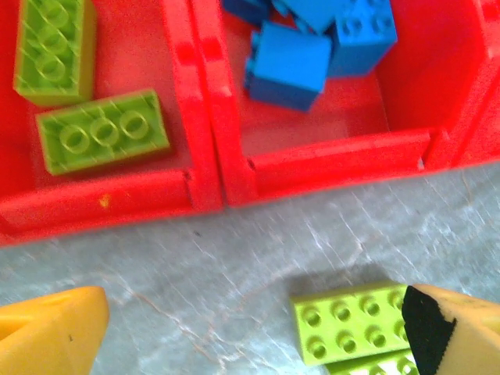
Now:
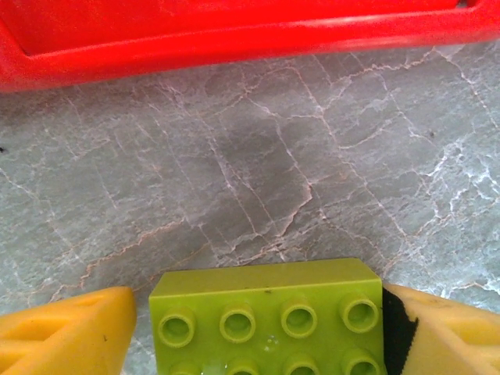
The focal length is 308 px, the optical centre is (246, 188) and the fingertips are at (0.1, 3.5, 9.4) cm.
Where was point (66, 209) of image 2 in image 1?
[231, 265]
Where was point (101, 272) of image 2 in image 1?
[252, 299]
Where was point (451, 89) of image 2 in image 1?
[424, 190]
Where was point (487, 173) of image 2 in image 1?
[450, 230]
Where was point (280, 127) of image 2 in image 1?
[342, 214]
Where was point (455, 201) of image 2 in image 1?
[436, 245]
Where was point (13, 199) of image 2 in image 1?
[203, 261]
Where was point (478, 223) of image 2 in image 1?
[450, 257]
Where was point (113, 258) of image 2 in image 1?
[258, 291]
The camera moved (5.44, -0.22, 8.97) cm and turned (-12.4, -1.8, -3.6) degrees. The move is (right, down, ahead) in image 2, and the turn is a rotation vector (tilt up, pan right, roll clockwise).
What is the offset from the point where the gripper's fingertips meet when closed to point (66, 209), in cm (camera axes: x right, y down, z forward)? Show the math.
Same point in image 1: (231, 265)
Lens distortion: small
With the camera's turn undone = (231, 265) rotated by (12.4, 1.8, 3.6) degrees = (238, 196)
Parallax in x = 238 - 66 = 172 px
Pixels from centre = 238 - 246 = -8 px
Depth = (focal length * move right - pixels from centre * move ahead) / parallax = (308 * 5.44 - (-8) * 8.97) / 172 = (1675.52 - (-71.76)) / 172 = 1747.28 / 172 = 10.2 cm
Right of the camera = (x - centre x) * depth / focal length = (66 - 246) * 10.2 / 308 = -6.0 cm
Down from the camera = (y - centre y) * depth / focal length = (209 - 188) * 10.2 / 308 = 0.7 cm
From the fingertips = (right, down, depth) - fingertips = (-6.0, 0.7, 10.2) - (0.1, 3.5, 9.4) = (-6.1, -2.8, 0.8) cm
Is that point where the fingertips would close? no
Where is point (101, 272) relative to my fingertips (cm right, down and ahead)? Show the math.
Same point in image 1: (252, 299)
Lens distortion: small
With the camera's turn undone = (252, 299) rotated by (12.4, 1.8, 3.6) degrees = (257, 229)
Parallax in x = 257 - 101 = 156 px
Pixels from centre = 257 - 246 = 11 px
Depth = (focal length * move right - pixels from centre * move ahead) / parallax = (308 * 5.44 - 11 * 8.97) / 156 = (1675.52 - 98.67) / 156 = 1576.85 / 156 = 10.1 cm
Right of the camera = (x - centre x) * depth / focal length = (101 - 246) * 10.1 / 308 = -4.8 cm
Down from the camera = (y - centre y) * depth / focal length = (272 - 188) * 10.1 / 308 = 2.8 cm
From the fingertips = (right, down, depth) - fingertips = (-4.8, 2.8, 10.1) - (0.1, 3.5, 9.4) = (-4.9, -0.7, 0.7) cm
Is that point where the fingertips would close? maybe
